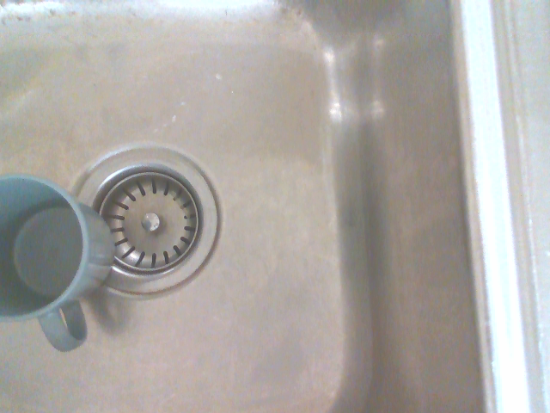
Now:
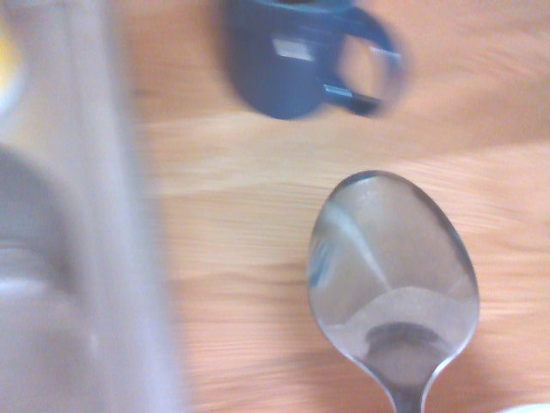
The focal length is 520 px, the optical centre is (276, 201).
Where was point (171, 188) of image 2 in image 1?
out of view
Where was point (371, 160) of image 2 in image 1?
out of view
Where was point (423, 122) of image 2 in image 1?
out of view
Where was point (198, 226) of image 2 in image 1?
out of view
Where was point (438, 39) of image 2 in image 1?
out of view
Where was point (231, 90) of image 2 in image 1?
out of view
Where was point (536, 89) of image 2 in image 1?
out of view
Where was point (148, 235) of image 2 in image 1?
out of view
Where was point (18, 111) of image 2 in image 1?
out of view
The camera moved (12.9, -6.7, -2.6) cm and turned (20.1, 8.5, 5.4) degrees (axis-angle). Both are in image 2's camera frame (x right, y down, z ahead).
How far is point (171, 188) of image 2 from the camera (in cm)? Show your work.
In image 1: out of view, so can't triangulate
Estimated depth ≈ 30.5 cm
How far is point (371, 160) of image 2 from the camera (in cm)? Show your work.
In image 1: out of view, so can't triangulate
Estimated depth ≈ 33.0 cm
